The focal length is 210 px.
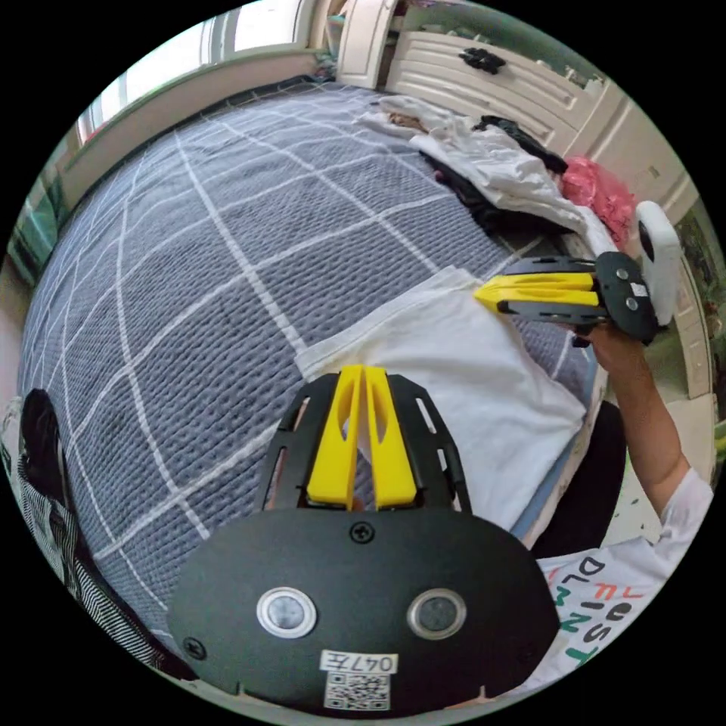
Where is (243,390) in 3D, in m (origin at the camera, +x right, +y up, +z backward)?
(-0.098, -0.018, -0.151)

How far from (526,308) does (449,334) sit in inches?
3.04

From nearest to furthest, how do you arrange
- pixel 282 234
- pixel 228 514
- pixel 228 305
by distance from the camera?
pixel 228 514 < pixel 228 305 < pixel 282 234

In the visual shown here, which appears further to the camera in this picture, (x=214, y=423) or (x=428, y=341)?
(x=428, y=341)

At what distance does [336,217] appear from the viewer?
219 mm

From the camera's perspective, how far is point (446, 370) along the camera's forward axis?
18.5 centimetres

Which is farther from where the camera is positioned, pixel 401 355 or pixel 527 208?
pixel 527 208

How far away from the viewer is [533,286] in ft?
0.490

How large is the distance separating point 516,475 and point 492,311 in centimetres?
17.5

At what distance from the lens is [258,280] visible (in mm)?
180

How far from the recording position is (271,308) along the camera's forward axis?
6.91 inches

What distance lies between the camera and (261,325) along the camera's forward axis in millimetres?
169

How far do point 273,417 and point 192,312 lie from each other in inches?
5.31

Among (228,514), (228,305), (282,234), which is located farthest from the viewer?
(282,234)

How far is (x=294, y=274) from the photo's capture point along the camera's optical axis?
18.9cm

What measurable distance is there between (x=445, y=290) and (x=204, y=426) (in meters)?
0.260

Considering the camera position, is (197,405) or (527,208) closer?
(197,405)

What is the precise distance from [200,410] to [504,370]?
0.928ft

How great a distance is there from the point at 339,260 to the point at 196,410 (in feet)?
0.636

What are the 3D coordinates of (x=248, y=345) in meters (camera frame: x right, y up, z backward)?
(-0.100, 0.018, -0.162)

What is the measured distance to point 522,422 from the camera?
0.184m

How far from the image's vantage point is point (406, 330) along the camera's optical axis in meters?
0.184

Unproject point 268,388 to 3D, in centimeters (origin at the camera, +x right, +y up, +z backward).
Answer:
(-7.6, -1.6, -15.5)
